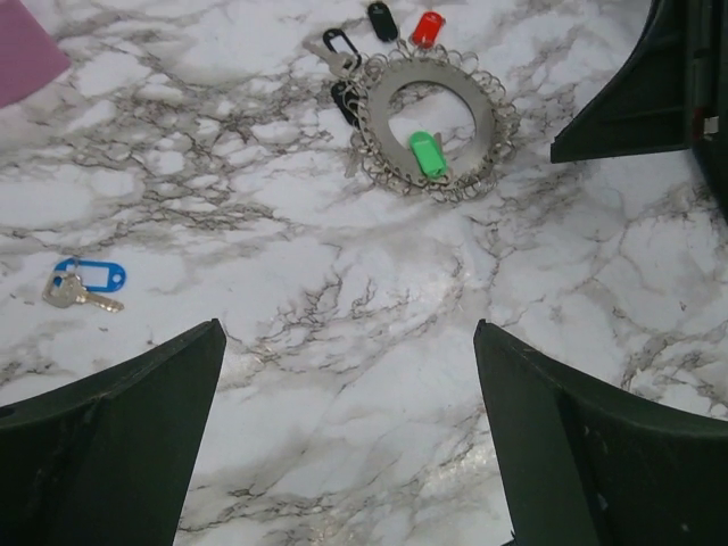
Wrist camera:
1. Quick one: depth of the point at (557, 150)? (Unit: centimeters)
30.5 centimeters
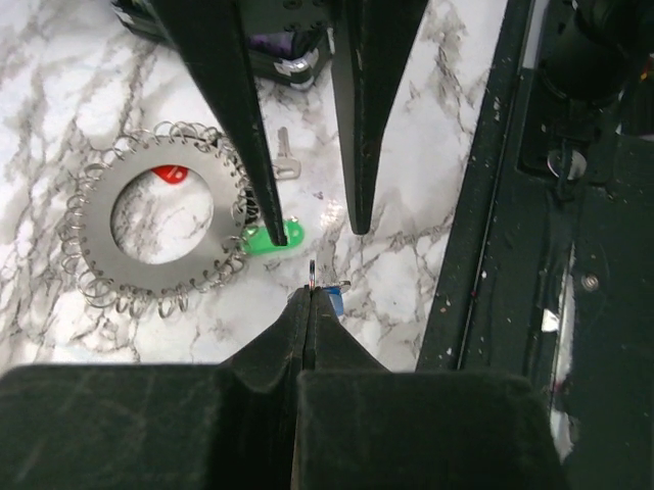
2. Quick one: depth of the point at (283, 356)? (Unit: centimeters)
8.6 centimeters
